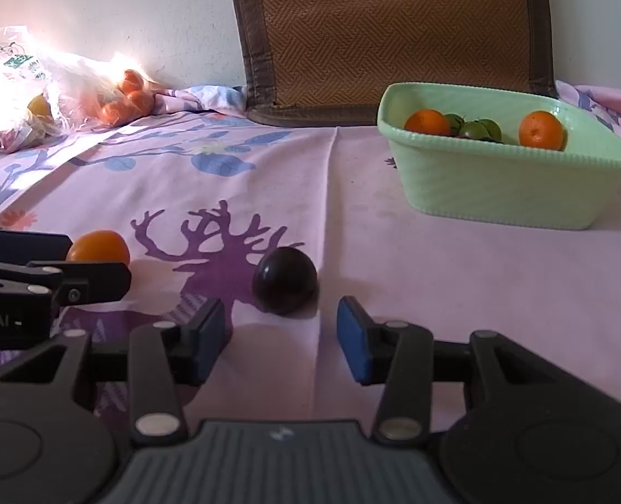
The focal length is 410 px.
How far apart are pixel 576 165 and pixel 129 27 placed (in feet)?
1.752

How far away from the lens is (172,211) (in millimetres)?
247

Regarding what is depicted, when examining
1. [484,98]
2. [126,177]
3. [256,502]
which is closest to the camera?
[256,502]

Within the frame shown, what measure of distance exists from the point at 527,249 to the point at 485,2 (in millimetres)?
336

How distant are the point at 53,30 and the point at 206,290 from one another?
1.776 feet

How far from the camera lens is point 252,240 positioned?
0.730ft

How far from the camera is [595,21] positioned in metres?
0.377

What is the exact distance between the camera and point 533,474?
0.153 feet

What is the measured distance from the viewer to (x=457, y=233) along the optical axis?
8.77 inches

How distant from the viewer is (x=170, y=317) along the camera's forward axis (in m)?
0.171

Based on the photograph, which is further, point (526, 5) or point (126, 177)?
point (526, 5)

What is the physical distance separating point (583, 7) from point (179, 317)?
56.7cm

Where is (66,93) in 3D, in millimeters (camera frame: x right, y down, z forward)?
(-270, -173, 375)

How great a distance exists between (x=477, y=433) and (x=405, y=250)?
0.159 metres

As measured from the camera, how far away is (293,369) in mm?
149

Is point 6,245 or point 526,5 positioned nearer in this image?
point 6,245

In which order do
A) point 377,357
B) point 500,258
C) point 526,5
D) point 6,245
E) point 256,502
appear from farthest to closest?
point 526,5
point 500,258
point 6,245
point 377,357
point 256,502

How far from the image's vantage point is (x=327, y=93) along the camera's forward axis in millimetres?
459

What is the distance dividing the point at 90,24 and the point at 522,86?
1.907 feet

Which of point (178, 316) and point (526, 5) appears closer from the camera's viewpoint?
point (178, 316)

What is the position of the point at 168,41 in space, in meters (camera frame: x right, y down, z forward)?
(-0.184, -0.274, 0.463)

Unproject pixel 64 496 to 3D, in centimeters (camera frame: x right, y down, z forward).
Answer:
(-3.1, 3.3, 3.9)

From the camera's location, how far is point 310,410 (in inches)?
5.26
